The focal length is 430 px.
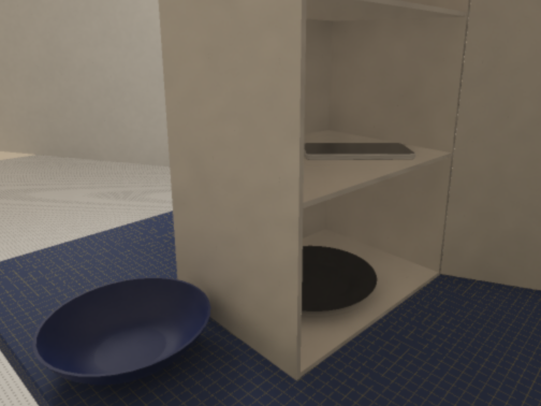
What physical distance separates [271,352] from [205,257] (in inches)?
5.73

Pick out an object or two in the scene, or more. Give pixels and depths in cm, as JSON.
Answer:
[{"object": "phone", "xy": [357, 151], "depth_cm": 58.4}]

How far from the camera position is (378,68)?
67.2 centimetres

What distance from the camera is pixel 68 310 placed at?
22.00 inches

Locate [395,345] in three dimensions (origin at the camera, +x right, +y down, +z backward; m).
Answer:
(0.153, 0.173, -0.531)

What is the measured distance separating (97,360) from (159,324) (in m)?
0.080

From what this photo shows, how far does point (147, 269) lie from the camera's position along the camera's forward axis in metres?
0.729

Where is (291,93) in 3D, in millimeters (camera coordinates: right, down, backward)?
(19, -99, -389)

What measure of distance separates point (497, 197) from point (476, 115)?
0.125 m

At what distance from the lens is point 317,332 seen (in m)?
0.551

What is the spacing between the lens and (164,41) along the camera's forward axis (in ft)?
1.741

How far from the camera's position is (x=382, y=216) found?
0.738m

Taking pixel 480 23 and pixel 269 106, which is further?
pixel 480 23

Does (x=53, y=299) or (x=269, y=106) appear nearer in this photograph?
(x=269, y=106)

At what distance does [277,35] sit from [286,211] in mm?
166

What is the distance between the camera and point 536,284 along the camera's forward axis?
0.628 metres

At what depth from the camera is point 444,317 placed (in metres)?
0.580
